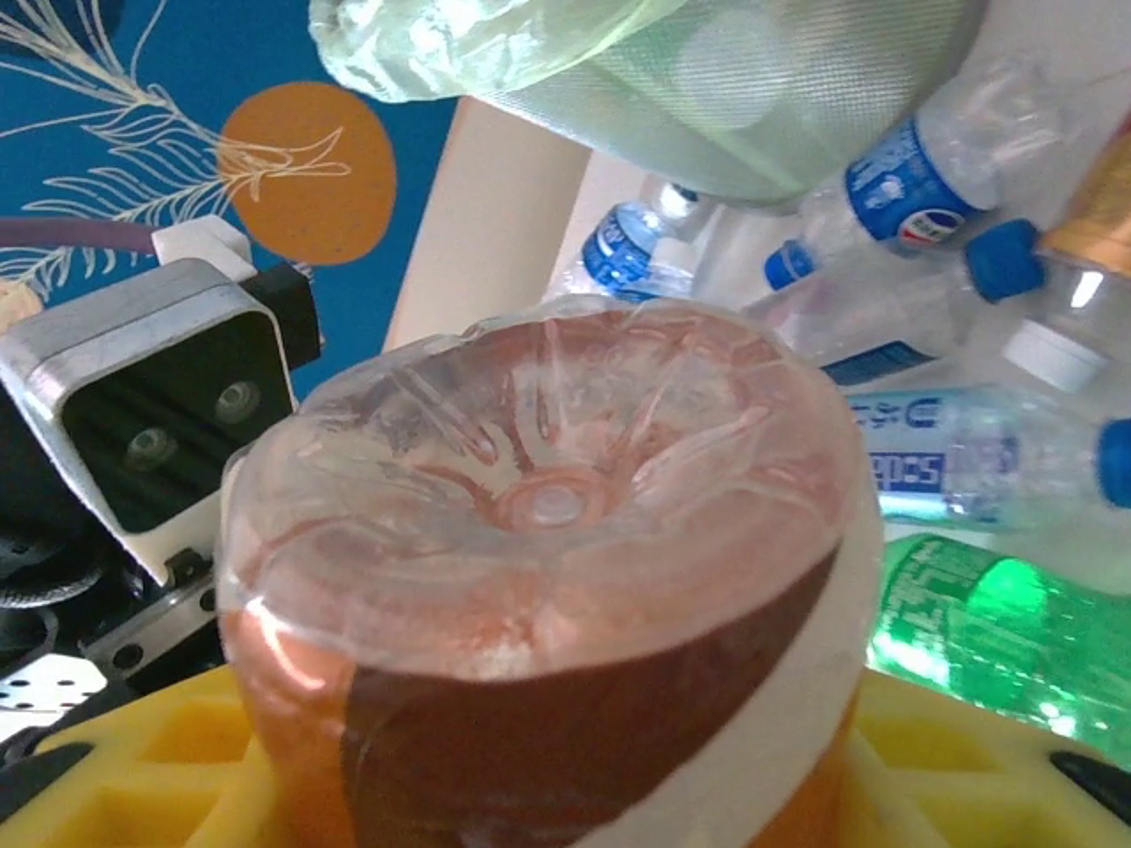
How wide must the gripper open to fit around the white cap at (1057, 361)?
1.7 cm
